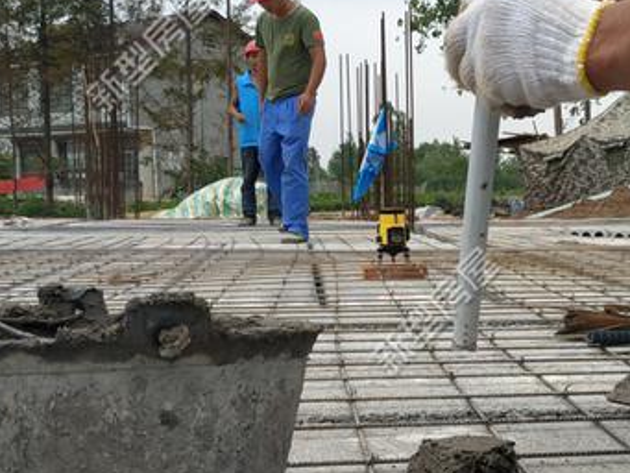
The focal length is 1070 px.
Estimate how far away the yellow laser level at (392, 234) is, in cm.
526.6
